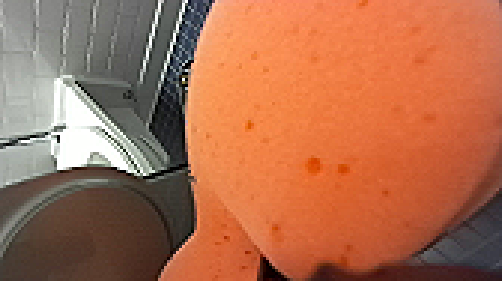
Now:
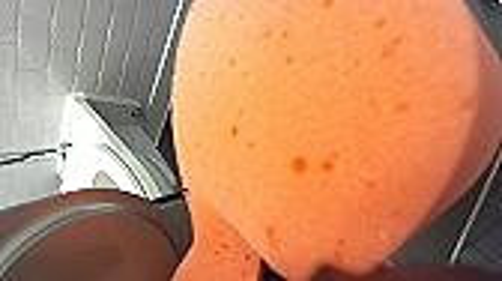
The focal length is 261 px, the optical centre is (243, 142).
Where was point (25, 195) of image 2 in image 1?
[21, 175]
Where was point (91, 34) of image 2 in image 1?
[76, 13]
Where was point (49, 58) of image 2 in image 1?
[34, 40]
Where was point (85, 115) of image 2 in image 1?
[75, 97]
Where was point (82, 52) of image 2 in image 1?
[67, 32]
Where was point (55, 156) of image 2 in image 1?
[49, 139]
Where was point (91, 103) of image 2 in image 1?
[81, 85]
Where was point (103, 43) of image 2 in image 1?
[89, 23]
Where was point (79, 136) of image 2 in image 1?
[71, 118]
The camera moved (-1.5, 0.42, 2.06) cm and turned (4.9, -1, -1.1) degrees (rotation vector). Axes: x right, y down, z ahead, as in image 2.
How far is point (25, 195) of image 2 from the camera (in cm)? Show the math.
In image 1: (21, 175)
Lens distortion: small
Without the rotation = (21, 175) rotated by (-4.9, 1, 1.1) degrees = (25, 193)
Shift in y = 193 − 195 = -2 px, too small to triangulate
Estimated depth ≈ 102.1 cm
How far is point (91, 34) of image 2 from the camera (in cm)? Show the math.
In image 1: (76, 13)
Lens distortion: small
Without the rotation = (76, 13) rotated by (-4.9, 1, 1.1) degrees = (91, 38)
Shift in y = 38 − 34 = 4 px, too small to triangulate
Estimated depth ≈ 84.0 cm
